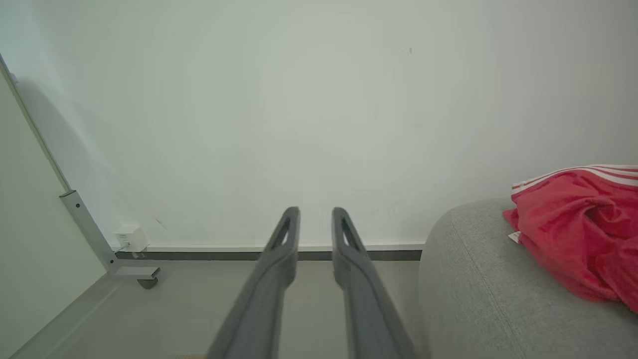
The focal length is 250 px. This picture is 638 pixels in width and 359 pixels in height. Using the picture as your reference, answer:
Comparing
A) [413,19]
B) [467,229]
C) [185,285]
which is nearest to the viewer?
[467,229]

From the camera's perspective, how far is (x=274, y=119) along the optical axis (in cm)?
64.6

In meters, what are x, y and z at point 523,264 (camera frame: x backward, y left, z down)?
(-0.277, -0.239, 0.077)

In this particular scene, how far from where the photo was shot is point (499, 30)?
1.566 ft

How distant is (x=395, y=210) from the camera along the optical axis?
2.339 feet

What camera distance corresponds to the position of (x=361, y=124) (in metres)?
0.615

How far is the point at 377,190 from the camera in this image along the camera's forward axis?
2.272ft

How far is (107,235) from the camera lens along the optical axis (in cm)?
95.7

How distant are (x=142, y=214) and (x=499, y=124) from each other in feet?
3.749

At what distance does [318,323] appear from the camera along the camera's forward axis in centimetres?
63.8

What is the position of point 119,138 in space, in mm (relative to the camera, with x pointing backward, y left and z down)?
(-756, 624, -187)

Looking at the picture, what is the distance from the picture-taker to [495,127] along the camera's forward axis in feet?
1.853

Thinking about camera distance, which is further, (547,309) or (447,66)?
(447,66)

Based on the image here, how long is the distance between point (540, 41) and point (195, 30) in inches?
29.73

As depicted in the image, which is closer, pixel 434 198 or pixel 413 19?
pixel 413 19

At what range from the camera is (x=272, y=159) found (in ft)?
2.305

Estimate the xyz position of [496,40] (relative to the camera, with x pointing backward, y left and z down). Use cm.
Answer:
(-48.6, -36.7, -32.4)

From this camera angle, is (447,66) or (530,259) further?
(447,66)

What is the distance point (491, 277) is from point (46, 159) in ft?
3.565

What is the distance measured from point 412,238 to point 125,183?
0.977 m

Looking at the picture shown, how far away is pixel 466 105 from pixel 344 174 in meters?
0.331

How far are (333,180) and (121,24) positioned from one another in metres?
0.672

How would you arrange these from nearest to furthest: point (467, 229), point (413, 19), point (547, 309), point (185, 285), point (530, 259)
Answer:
point (547, 309) → point (530, 259) → point (467, 229) → point (413, 19) → point (185, 285)
